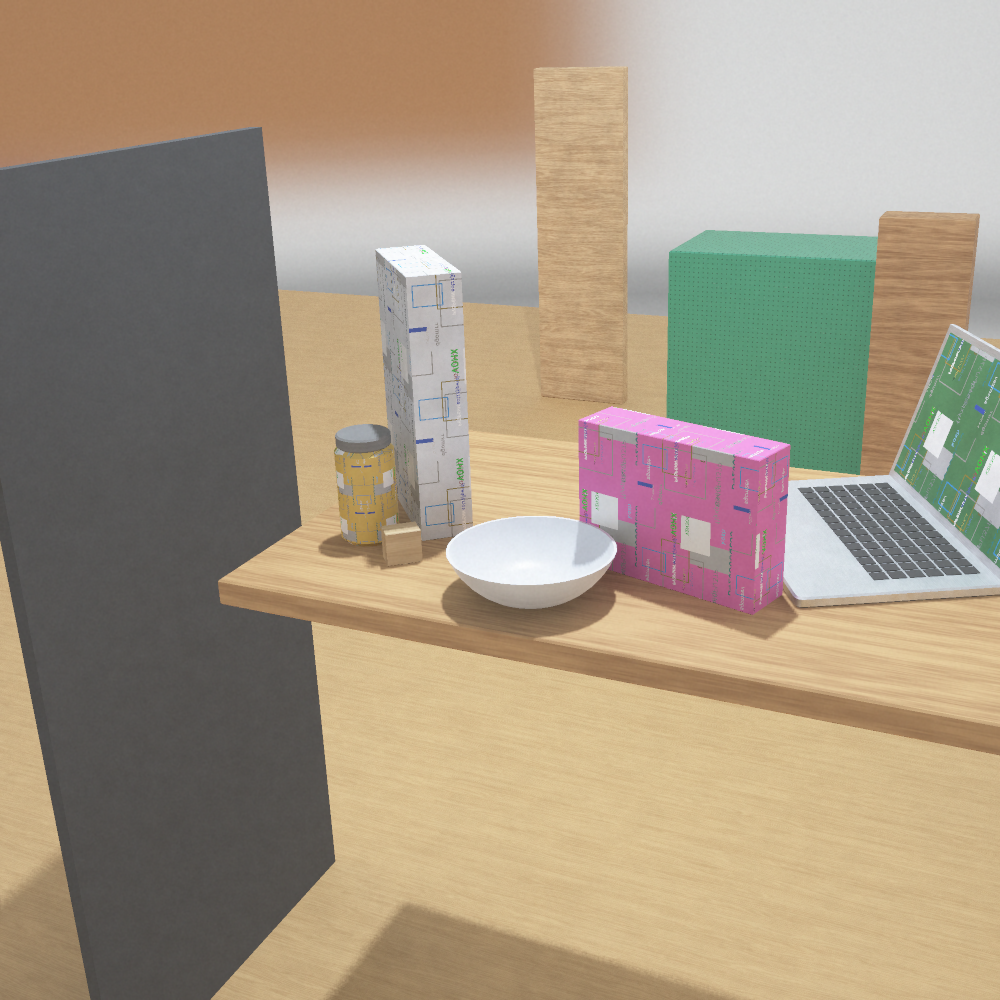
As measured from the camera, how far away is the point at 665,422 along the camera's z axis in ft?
4.239

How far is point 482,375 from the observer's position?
17.111ft

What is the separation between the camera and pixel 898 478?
1524 mm

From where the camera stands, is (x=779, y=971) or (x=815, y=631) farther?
(x=779, y=971)

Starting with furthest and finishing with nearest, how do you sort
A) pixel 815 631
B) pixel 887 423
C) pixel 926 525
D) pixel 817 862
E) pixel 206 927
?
pixel 887 423, pixel 817 862, pixel 206 927, pixel 926 525, pixel 815 631

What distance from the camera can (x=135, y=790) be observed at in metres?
1.723

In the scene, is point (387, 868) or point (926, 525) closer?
point (926, 525)

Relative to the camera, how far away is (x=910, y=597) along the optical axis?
124.9 cm

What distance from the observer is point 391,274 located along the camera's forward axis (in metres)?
1.404

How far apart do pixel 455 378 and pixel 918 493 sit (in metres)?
0.561

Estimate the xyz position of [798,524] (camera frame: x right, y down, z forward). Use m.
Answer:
(0.337, 0.028, 1.414)

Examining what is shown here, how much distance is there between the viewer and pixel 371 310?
6423mm

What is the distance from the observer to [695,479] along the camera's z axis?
1.232 meters

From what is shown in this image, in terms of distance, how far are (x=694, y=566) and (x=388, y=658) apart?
1.785m

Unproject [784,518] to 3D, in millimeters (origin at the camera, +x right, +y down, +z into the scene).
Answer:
(282, 18, 1241)

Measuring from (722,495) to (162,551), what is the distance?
0.843m

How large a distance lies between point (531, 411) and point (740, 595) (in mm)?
3519
